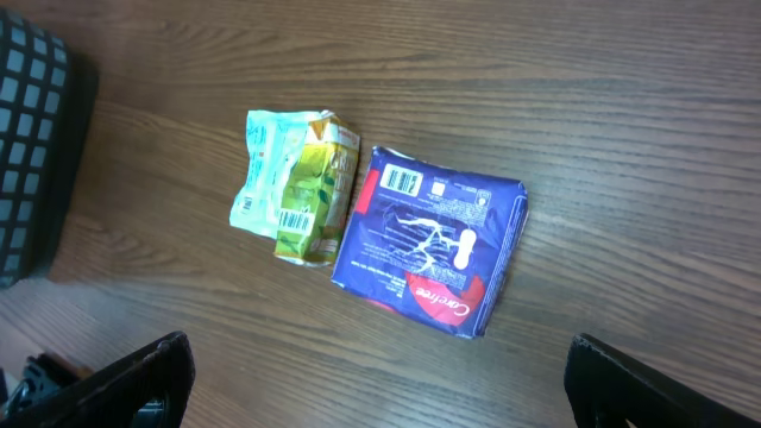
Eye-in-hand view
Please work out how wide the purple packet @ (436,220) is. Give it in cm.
12.6 centimetres.

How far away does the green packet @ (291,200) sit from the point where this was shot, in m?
0.346 metres.

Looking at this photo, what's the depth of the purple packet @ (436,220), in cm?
29.0 centimetres.

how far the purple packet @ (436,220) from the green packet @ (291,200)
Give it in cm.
13.5 centimetres.

